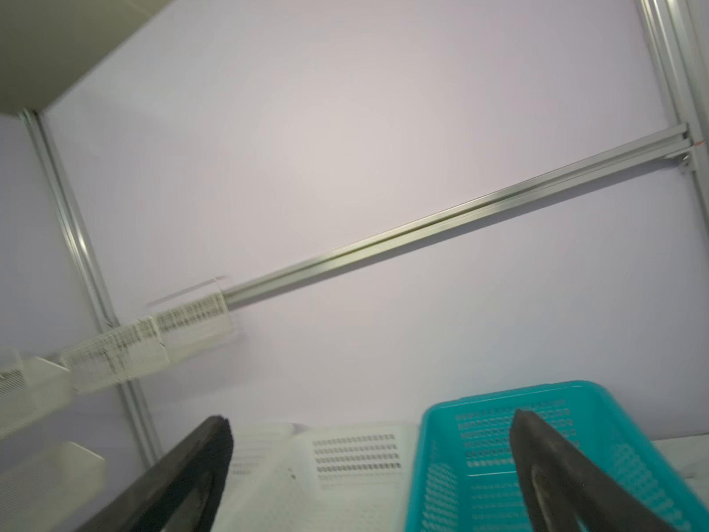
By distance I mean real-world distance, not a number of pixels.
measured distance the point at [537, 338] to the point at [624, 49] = 41 cm
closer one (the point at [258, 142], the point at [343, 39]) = The point at [343, 39]
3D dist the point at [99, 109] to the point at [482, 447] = 103 cm
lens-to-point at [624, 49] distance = 39 cm
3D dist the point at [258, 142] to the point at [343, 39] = 23 cm
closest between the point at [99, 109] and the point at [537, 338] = The point at [537, 338]
